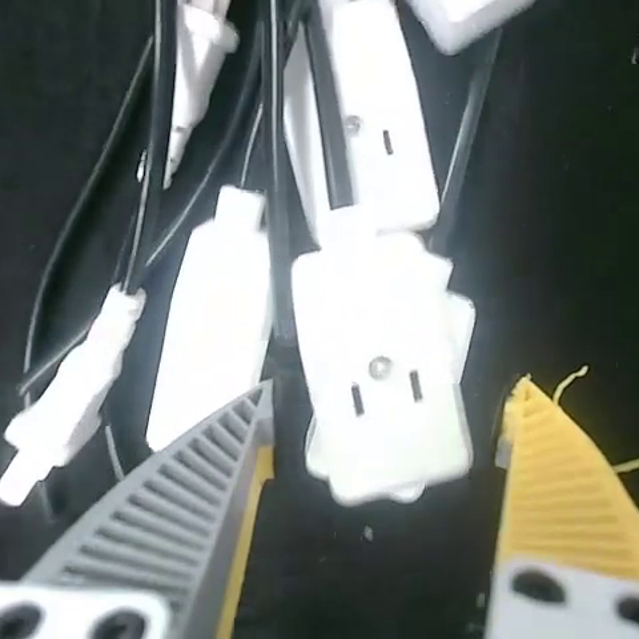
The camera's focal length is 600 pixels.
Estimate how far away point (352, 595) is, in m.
0.169
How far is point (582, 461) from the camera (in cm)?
10.4
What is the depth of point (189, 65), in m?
0.136
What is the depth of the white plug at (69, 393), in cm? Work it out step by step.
Actual size ≈ 1.3 cm
Opposite edges: (52, 381), (99, 416)
Apparent size = √((99 − 52)² + (416 − 381)²) = 59 px
Depth = focal length × actual size ÷ apparent size = 600 × 1.3 ÷ 59 = 13.2 cm
